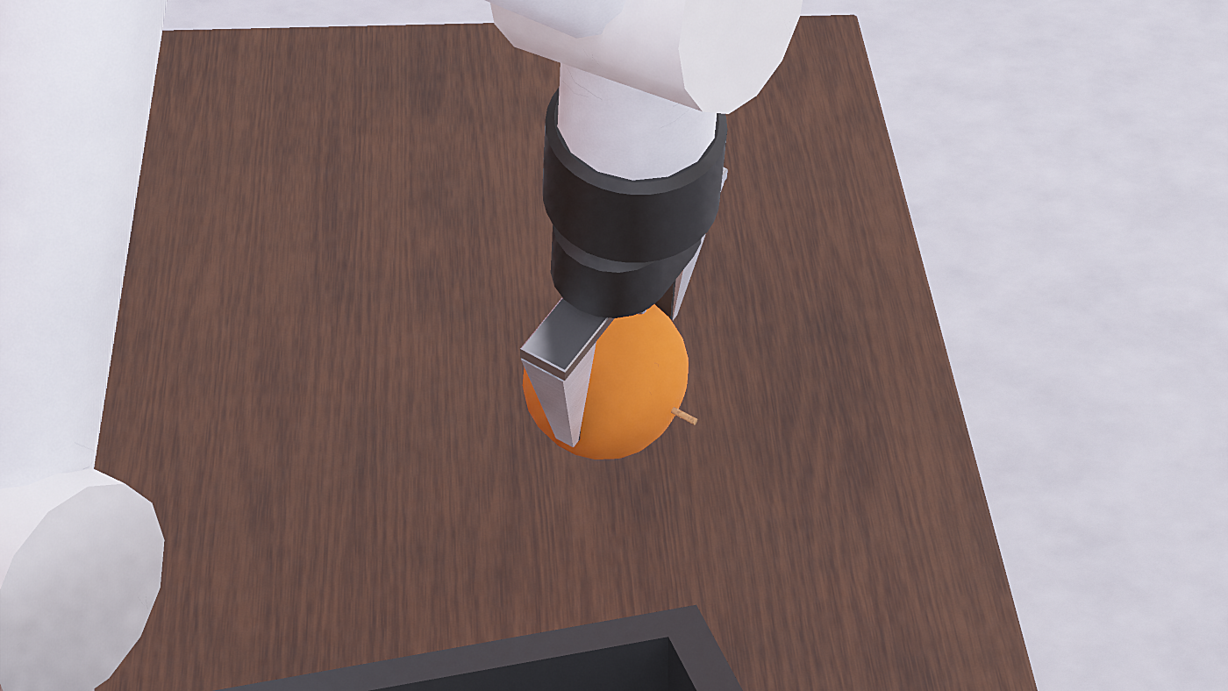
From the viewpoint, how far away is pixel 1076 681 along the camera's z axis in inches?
96.22

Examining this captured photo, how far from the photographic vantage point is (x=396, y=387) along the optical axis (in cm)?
140.5

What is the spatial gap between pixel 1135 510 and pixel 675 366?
148.4cm

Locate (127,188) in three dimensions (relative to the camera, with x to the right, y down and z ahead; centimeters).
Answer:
(-13.8, -4.5, 92.4)

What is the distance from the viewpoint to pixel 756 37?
1.04 metres

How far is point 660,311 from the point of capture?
1.22 m

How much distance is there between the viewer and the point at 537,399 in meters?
1.21

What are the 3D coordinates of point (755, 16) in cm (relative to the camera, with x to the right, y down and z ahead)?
(4.5, -10.5, 104.1)

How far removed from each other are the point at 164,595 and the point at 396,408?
160mm

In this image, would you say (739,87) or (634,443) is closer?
(739,87)

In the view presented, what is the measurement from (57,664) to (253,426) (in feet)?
1.43

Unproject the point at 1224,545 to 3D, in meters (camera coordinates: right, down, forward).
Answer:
(0.487, 0.160, 2.595)

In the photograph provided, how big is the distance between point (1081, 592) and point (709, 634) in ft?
5.55

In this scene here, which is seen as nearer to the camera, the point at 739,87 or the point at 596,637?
the point at 596,637

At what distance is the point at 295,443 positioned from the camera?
1367 millimetres

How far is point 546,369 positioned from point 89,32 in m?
0.29

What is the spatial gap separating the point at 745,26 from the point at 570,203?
0.348 ft

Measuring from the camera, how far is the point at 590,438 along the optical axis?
1.21 metres

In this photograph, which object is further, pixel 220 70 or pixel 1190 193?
pixel 1190 193

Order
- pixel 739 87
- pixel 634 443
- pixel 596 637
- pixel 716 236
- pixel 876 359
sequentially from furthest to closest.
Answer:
pixel 716 236 → pixel 876 359 → pixel 634 443 → pixel 739 87 → pixel 596 637

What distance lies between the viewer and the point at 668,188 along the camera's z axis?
3.588ft

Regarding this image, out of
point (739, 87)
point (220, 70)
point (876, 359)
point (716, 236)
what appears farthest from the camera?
point (220, 70)

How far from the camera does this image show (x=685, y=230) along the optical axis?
111.6cm
